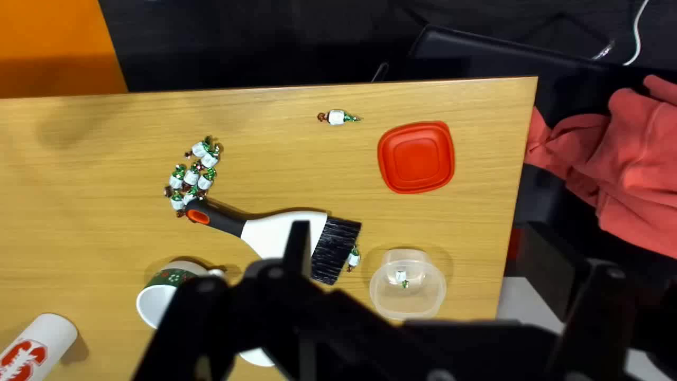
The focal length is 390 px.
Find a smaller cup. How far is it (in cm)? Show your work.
Position in the image: (177, 271)
Edges: (139, 313), (200, 265)
Apparent size = sqrt((200 - 139)^2 + (313 - 265)^2) = 78 px
Actual size ≈ 13.1 cm
Distance from the camera = focal length * actual size / apparent size = 390 * 13.1 / 78 = 65.5 cm
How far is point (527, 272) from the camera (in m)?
0.153
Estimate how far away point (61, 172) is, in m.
0.657
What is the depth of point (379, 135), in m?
0.589
